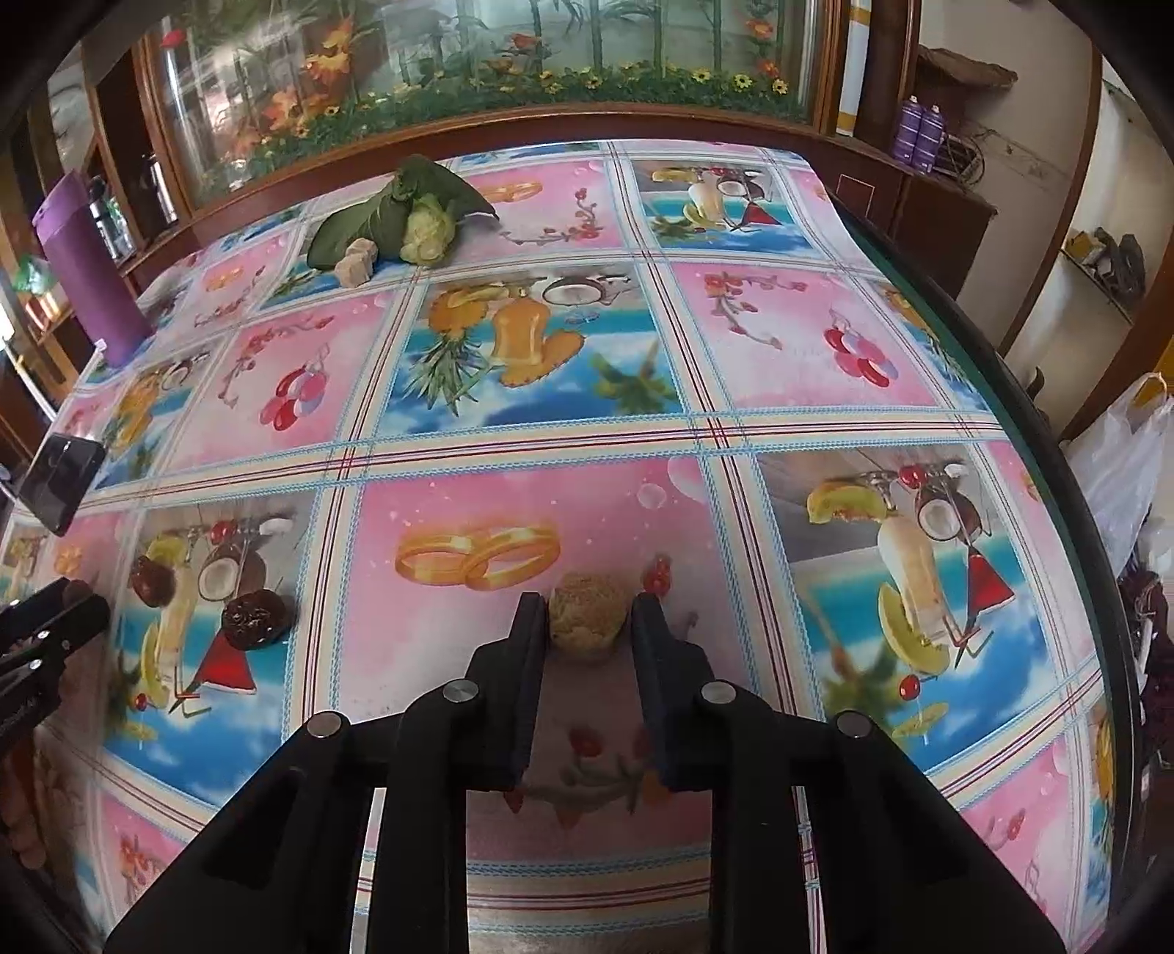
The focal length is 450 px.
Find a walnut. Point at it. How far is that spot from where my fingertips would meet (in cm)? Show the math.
Where the fingertips would meet: pixel (587, 614), depth ≈ 12.9 cm
Walnut: pixel (588, 613), depth ≈ 11.8 cm
Forward = object depth - fingertip depth = 11.8 - 12.9 = -1.1 cm
Right of the fingertips ≈ 0.0 cm
Down from the fingertips ≈ -0.4 cm
Total distance = √(forward² + right² + down²) = √((-1.1)² + 0.0² + (-0.4)²) = 1.2 cm
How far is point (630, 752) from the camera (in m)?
0.107
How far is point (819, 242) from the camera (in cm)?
27.6
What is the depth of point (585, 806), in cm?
9.9
